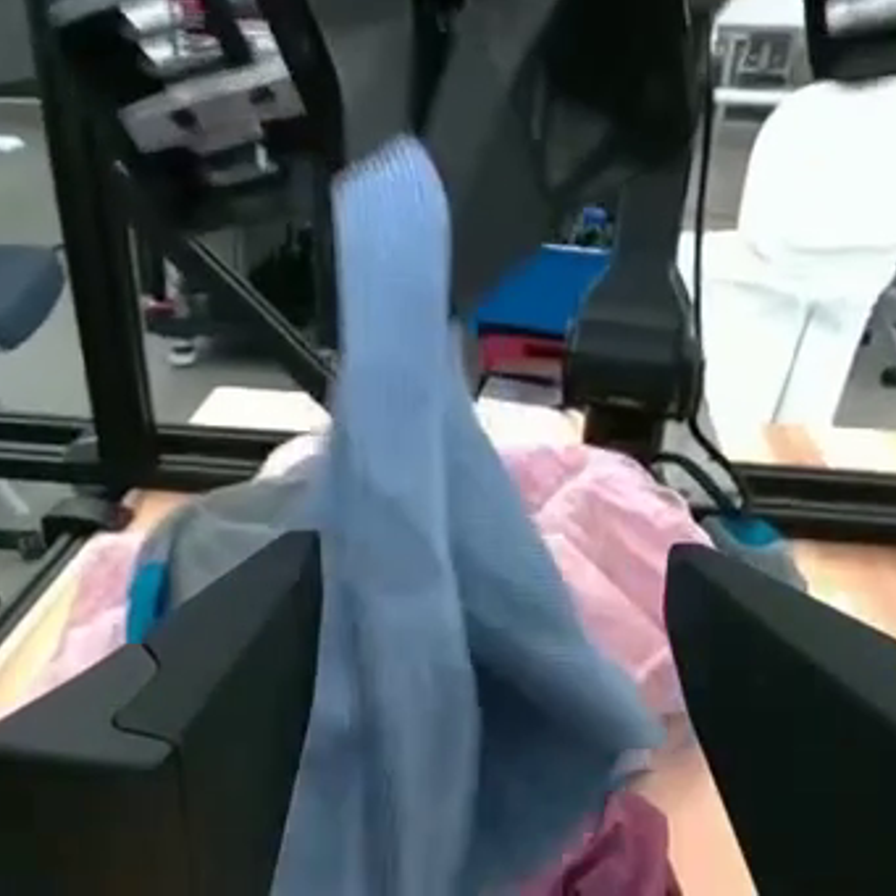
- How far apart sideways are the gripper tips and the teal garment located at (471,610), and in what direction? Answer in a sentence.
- Taken left-right from the claw, the teal garment located at (471,610) is located 4mm to the left.
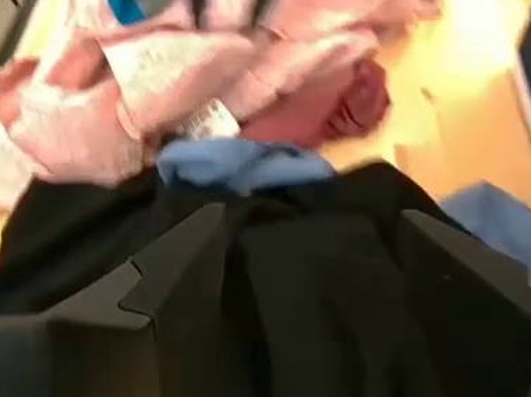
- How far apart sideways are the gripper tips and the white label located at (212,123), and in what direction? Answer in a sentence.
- Taken left-right from the claw, the white label located at (212,123) is located 60mm to the left.
